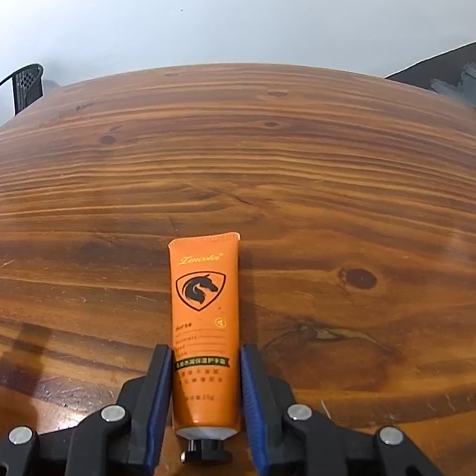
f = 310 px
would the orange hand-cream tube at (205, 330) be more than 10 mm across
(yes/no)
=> yes
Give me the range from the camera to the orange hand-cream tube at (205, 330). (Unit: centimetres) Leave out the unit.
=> 11.9
